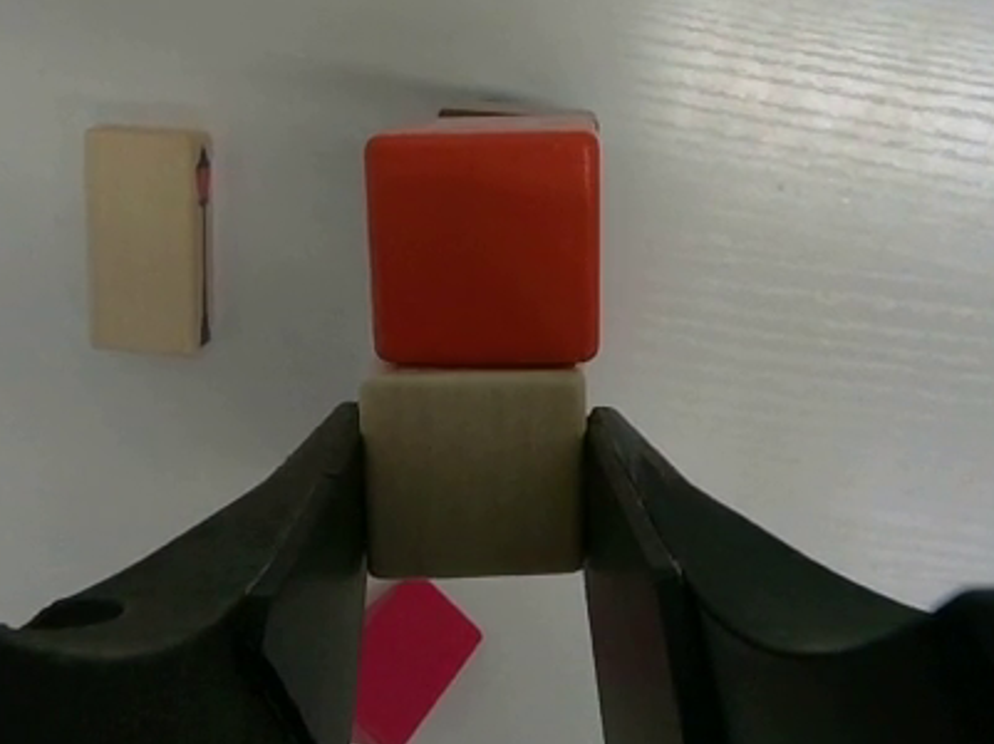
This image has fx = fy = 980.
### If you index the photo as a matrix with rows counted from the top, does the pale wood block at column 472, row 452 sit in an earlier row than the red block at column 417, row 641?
Yes.

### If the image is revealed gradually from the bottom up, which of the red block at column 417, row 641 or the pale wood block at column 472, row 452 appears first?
The red block.

